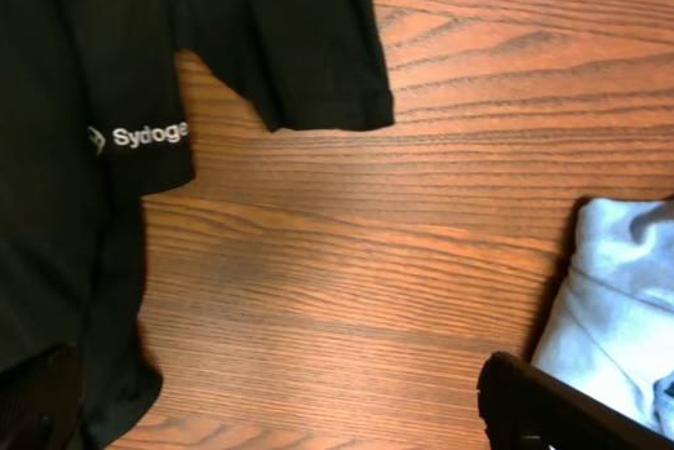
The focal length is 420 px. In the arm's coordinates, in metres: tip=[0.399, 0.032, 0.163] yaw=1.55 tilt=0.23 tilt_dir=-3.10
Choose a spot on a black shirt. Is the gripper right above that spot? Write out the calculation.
Black shirt: pixel (29, 124)
Spot straight below the gripper: (286, 211)
Gap right in the image ≈ -0.131 m
Gap up in the image ≈ 0.052 m
Image right, in the arm's axes = (cos(yaw), sin(yaw)) = (cos(1.55), sin(1.55)) = (0.021, 1.000)
Image up, in the arm's axes = (-sin(yaw), cos(yaw)) = (-1.000, 0.021)
Move = gap right × image right + gap up × image up = -0.131 × (0.021, 1.000) + 0.052 × (-1.000, 0.021) = (-0.055, -0.130) m
Goal = tip + move = (0.399, 0.032) + (-0.055, -0.130) = (0.344, -0.098) m
Distance to move = √((-0.055)² + (-0.130)²) = 0.141 m
Lined up (within 0.02 m)? 0.141 ≥ 0.02, so no
